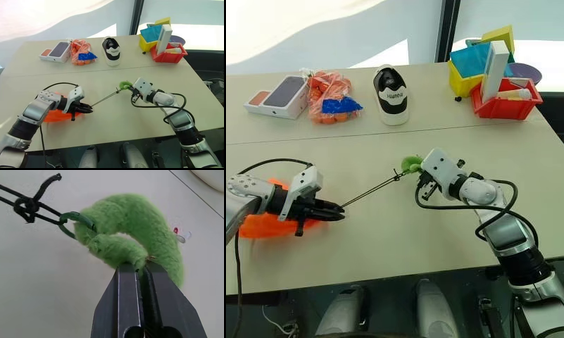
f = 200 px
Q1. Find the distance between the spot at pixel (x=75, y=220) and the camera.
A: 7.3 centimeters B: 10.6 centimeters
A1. B

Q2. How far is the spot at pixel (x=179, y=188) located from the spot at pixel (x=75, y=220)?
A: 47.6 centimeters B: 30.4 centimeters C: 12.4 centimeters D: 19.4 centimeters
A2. D

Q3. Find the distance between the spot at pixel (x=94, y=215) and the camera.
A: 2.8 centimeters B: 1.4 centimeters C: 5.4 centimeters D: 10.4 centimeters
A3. D

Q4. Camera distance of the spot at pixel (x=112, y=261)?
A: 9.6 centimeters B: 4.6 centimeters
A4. A

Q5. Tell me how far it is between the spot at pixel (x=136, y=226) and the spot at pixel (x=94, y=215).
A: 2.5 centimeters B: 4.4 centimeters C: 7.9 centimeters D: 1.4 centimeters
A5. A

